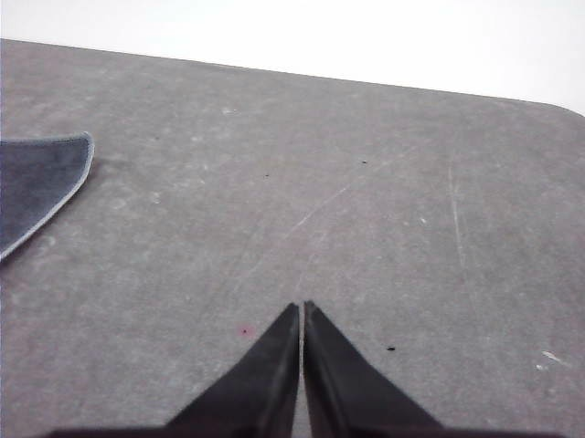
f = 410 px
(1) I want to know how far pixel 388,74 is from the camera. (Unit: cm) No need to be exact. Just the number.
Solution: 69
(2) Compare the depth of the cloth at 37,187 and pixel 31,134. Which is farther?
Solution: pixel 31,134
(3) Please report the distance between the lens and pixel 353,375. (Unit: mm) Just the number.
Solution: 82
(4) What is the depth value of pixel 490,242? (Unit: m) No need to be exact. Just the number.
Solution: 0.36
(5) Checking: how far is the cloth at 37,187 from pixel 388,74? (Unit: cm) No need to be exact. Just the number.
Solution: 54
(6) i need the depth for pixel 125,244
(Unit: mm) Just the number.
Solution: 304
